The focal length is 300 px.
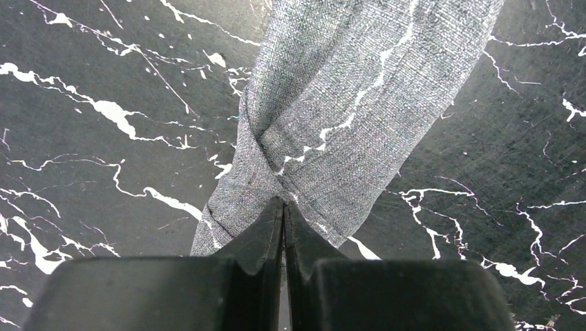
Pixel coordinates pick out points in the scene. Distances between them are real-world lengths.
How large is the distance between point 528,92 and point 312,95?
11.4cm

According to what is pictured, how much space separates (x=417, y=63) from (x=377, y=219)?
0.096m

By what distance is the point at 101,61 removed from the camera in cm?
15.9

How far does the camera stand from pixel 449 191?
171 millimetres

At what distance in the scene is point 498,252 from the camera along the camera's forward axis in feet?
0.600

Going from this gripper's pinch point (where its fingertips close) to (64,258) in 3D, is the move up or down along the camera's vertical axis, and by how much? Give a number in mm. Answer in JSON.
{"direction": "down", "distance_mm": 47}

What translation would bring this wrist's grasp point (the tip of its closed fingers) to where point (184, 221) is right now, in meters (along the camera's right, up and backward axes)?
(-0.063, -0.017, -0.042)

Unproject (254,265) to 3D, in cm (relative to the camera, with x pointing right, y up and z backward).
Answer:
(-0.8, -2.3, -7.1)

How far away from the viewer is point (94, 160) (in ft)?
0.591

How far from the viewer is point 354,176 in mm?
139

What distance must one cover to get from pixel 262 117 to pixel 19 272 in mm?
226

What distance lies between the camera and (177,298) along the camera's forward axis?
3.1 cm

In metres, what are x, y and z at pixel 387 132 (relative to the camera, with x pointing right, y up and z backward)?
(0.043, 0.016, -0.130)

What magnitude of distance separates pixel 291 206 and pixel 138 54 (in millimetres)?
114

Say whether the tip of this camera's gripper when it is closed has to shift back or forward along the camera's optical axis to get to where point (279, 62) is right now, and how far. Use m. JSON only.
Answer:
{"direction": "back", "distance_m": 0.021}

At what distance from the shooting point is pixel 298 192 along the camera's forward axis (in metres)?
0.142

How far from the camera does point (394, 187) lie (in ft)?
0.566

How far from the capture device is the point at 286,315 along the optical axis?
0.691 feet

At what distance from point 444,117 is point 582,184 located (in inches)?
3.51

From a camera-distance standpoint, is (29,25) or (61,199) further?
(61,199)

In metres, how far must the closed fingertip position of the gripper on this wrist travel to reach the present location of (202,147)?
0.060

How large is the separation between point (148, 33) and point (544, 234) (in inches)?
9.90

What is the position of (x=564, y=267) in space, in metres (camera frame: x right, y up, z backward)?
(0.172, -0.062, -0.184)

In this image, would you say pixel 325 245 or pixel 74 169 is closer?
pixel 325 245

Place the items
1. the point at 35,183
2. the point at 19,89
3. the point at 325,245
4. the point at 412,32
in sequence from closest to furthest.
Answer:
the point at 325,245
the point at 412,32
the point at 19,89
the point at 35,183

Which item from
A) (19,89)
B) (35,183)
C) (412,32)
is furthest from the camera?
(35,183)

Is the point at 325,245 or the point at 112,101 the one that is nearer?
the point at 325,245
